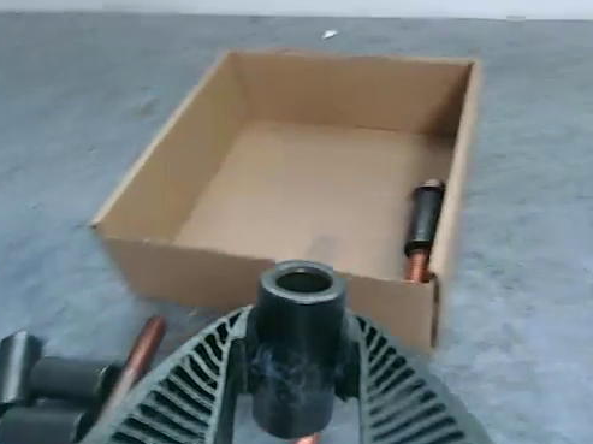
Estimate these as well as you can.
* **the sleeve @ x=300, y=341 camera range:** 10.8cm.
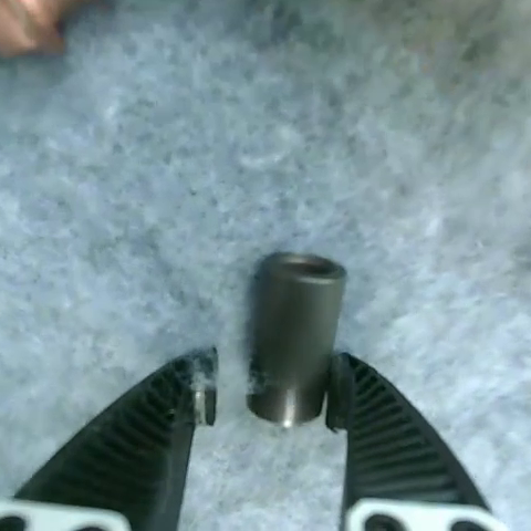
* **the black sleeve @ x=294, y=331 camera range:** 10.4cm.
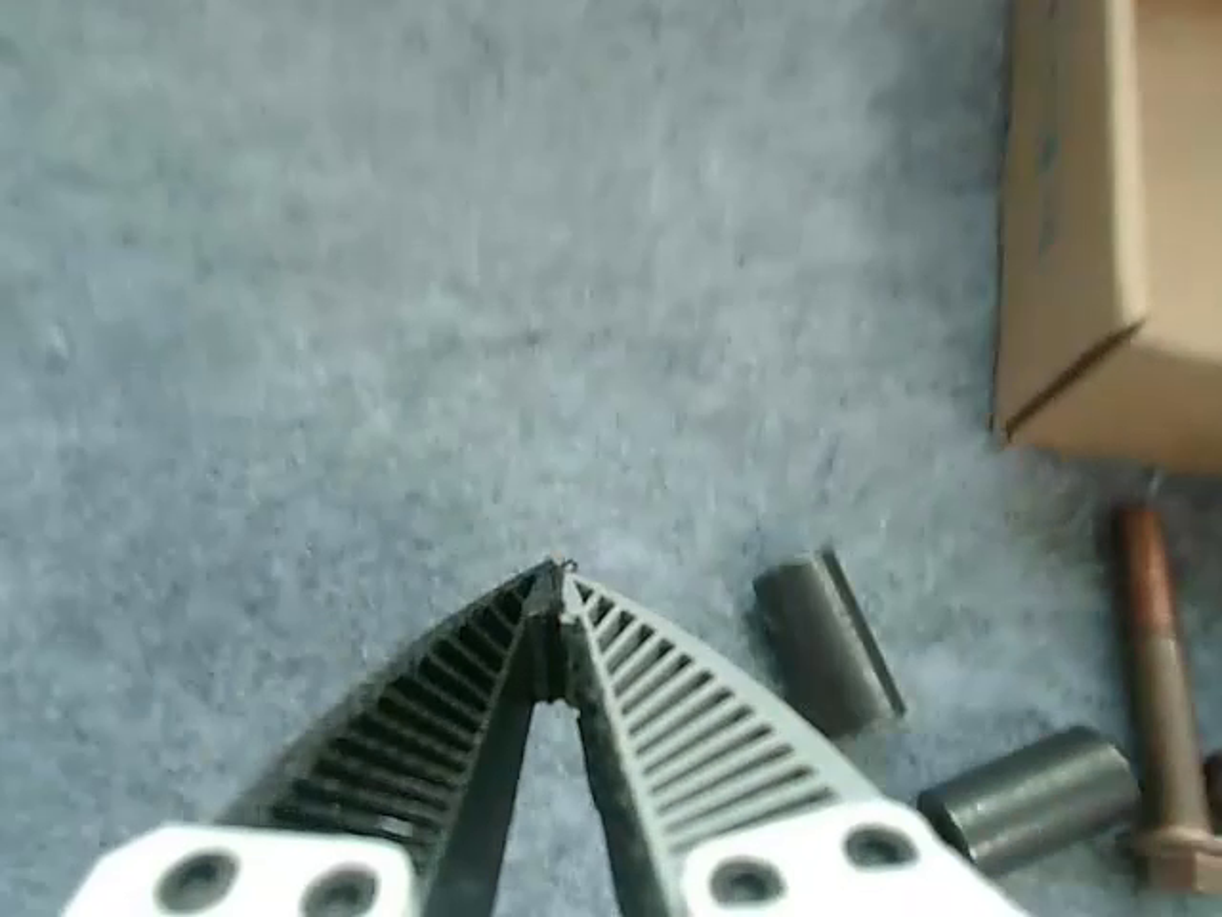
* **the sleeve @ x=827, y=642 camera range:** 16.0cm.
